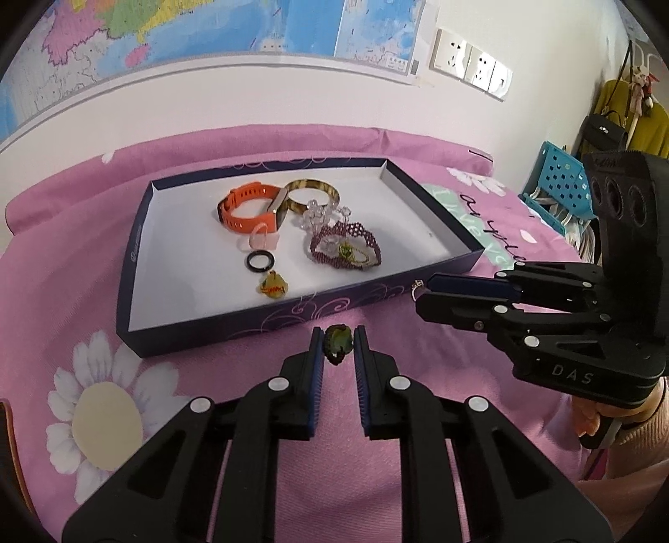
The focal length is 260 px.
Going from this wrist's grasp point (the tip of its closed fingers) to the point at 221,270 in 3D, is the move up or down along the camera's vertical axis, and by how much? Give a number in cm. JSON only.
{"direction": "up", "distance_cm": 3.5}

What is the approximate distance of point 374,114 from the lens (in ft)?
1.207

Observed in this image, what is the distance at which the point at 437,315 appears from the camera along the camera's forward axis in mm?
134

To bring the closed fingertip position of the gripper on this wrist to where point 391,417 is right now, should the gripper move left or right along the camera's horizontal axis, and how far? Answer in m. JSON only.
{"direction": "right", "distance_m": 0.017}

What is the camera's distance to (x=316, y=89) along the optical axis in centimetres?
30.6

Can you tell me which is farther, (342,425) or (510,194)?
(510,194)

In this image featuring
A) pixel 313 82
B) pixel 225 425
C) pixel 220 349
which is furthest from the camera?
pixel 313 82

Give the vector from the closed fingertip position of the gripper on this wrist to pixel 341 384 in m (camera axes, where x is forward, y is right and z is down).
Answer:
(0.012, 0.003, 0.034)

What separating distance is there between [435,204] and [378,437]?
25.3 cm

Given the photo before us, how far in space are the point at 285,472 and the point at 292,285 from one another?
12.7 cm

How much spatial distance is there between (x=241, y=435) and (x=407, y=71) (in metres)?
0.479

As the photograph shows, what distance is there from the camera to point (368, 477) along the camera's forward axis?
0.345 ft

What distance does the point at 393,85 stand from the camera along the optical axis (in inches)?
13.17

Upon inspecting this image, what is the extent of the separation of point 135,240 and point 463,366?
26.8 cm

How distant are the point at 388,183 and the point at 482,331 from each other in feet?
0.836

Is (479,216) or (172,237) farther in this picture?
(479,216)

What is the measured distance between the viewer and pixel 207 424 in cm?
5.7

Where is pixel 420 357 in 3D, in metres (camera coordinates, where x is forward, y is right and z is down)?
(0.164, 0.058, 0.060)

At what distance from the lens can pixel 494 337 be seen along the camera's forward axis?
10.5 cm

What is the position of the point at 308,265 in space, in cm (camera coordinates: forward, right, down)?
(20.2, -2.2, -0.3)

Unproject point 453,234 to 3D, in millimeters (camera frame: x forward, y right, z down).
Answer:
(246, 121, -37)

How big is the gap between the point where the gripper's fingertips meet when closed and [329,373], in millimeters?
32

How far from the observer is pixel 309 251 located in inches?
8.38

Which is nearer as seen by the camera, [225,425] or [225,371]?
[225,425]

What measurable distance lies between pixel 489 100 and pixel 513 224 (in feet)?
1.058

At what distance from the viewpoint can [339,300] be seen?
0.163 m

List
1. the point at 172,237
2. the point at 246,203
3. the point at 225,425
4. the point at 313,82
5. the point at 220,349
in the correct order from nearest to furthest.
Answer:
1. the point at 225,425
2. the point at 220,349
3. the point at 172,237
4. the point at 246,203
5. the point at 313,82
